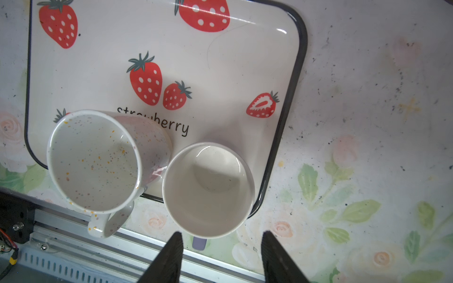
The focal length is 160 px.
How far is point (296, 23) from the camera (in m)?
0.186
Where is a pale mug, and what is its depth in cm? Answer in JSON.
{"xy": [109, 150], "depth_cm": 21.1}
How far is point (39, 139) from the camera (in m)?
0.240
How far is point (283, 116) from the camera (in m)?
0.200
